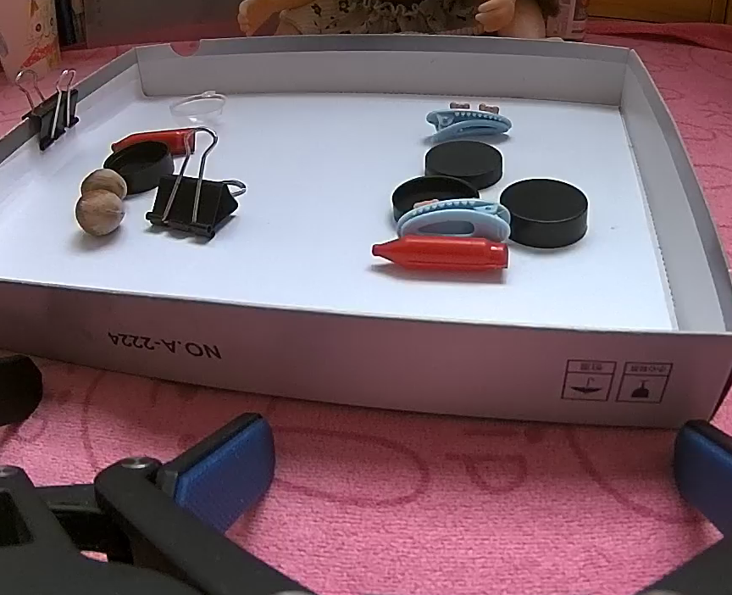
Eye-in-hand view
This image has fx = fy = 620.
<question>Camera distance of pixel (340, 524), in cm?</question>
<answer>about 14.6 cm</answer>
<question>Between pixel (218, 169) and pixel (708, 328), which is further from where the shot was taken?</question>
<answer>pixel (218, 169)</answer>
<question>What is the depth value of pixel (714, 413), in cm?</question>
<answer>about 14.6 cm</answer>
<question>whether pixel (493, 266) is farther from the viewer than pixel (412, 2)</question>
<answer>no</answer>
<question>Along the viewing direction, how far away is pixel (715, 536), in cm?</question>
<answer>about 12.7 cm</answer>
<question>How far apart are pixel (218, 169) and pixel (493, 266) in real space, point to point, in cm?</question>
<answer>about 14.7 cm</answer>
